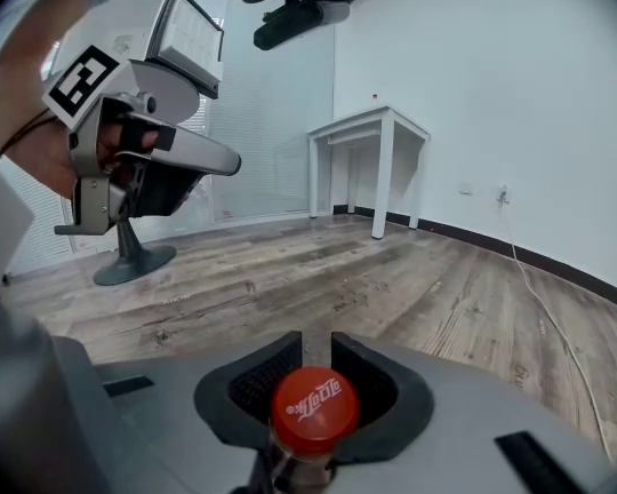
Q: does the grey-brown wooden plank floor located at (431,286) sit further than 400 millimetres away from the lens
(Y/N)
Answer 'NOT_FOUND' if you can't see it.
A: Y.
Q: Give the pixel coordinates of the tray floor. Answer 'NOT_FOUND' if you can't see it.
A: NOT_FOUND
